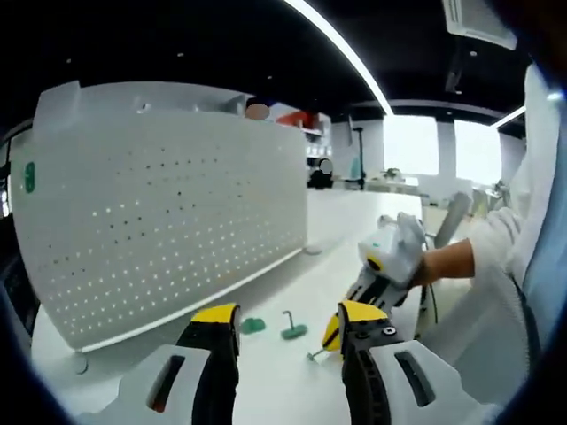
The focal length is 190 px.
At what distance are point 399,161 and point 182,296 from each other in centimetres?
566.5

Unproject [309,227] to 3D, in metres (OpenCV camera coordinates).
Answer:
(0.101, 0.044, 0.803)

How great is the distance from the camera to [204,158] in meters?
0.303

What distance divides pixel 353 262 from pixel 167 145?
19.98 inches

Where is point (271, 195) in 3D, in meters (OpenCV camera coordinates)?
(-0.035, -0.052, 0.449)

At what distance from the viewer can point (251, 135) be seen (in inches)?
14.66

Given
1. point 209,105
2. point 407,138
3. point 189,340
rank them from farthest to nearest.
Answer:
point 407,138, point 209,105, point 189,340

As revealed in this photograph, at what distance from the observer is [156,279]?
0.256m

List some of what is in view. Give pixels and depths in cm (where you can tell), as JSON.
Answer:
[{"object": "pegboard", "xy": [168, 222], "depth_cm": 27.0}, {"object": "small green marker", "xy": [29, 175]}]

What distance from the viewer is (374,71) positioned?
2459 mm

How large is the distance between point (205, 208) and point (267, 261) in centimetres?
22.0

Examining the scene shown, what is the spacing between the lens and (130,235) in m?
0.218

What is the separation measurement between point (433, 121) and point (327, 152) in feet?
10.970

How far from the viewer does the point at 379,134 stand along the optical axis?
4.718 metres

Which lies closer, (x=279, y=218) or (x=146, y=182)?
(x=146, y=182)

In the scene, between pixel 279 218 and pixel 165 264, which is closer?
pixel 165 264

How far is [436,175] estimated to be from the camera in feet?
12.515

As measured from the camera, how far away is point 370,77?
2329mm
